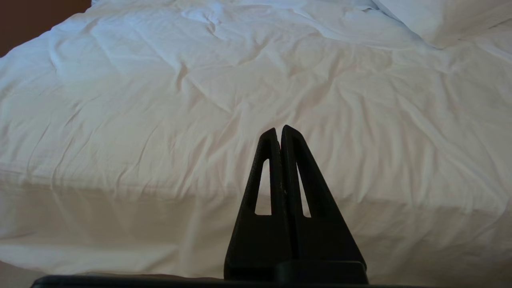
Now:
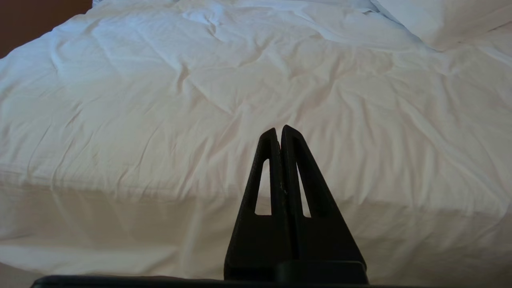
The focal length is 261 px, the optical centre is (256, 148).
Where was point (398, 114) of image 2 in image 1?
[397, 111]
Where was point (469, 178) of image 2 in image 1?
[468, 176]
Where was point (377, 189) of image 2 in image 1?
[376, 187]
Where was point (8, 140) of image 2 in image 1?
[7, 139]
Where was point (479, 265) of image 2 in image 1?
[478, 262]
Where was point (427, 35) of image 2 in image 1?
[427, 33]
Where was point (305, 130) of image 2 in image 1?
[304, 128]
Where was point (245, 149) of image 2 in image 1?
[244, 148]
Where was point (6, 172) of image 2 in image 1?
[6, 171]
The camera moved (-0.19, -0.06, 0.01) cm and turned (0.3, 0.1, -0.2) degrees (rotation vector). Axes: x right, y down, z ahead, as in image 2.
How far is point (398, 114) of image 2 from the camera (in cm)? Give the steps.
Match in image 1: (397, 111)
Lens distortion: small
Corrected for the turn = (397, 111) rotated by (-0.3, -0.1, 0.2) degrees = (396, 113)
Parallax in x = 396 − 398 = -2 px, too small to triangulate
Estimated depth ≈ 42.3 cm
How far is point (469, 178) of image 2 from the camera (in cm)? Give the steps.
Match in image 1: (468, 176)
Lens distortion: small
Corrected for the turn = (468, 176) rotated by (-0.3, -0.1, 0.2) degrees = (467, 178)
Parallax in x = 467 − 469 = -2 px, too small to triangulate
Estimated depth ≈ 34.6 cm
